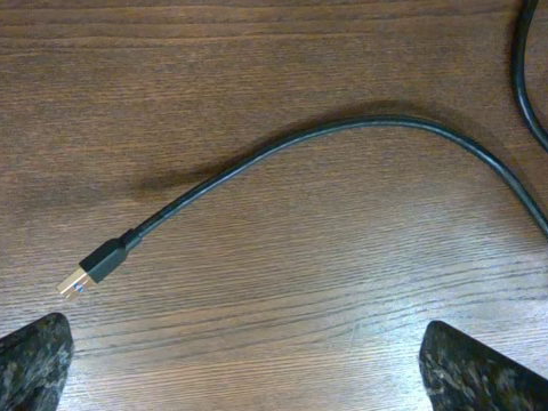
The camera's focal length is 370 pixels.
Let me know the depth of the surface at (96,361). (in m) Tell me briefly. About 0.206 m from the camera.
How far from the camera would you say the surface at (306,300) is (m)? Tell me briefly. Looks like 0.215 m.
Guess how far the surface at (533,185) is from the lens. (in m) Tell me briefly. Looks like 0.216 m.
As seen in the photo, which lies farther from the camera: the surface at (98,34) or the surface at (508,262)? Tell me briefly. The surface at (508,262).
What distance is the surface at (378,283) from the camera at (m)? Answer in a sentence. The depth is 0.218 m.
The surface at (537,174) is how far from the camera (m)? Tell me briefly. Around 0.214 m.
